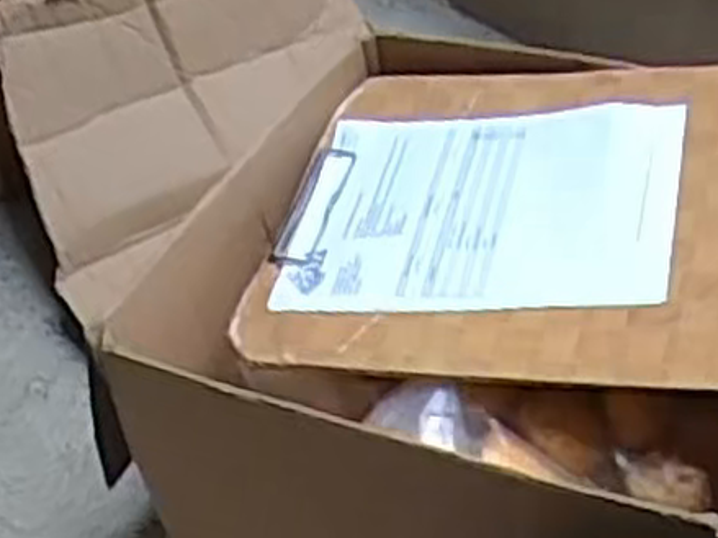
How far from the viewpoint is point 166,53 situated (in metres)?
0.94

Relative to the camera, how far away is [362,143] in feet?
2.38

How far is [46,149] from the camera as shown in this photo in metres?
0.88

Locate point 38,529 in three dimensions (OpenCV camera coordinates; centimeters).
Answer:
(-19.9, 16.1, 74.9)

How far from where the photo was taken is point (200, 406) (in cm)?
56.5

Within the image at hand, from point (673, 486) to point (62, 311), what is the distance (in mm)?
502

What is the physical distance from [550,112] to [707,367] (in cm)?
21.3

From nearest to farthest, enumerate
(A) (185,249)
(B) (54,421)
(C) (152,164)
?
1. (A) (185,249)
2. (B) (54,421)
3. (C) (152,164)

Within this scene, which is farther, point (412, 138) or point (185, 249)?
point (412, 138)

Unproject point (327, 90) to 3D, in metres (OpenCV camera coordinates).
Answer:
(-0.020, -0.114, 0.760)

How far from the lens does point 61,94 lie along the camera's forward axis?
35.21 inches

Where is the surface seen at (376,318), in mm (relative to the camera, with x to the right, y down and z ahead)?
(9, 25, 621)

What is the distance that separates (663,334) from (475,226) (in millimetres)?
139

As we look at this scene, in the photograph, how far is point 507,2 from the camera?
1.23 m

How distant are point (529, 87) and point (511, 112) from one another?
0.02m

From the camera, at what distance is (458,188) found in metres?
0.67

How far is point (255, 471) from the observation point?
0.57m

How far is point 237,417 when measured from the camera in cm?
55.6

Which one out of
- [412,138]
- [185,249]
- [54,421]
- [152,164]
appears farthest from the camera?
[152,164]

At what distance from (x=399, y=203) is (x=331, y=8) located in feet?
1.27

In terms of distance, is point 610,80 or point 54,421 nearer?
point 610,80

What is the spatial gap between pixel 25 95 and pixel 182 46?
13.4cm

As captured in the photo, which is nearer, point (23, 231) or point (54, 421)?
point (54, 421)
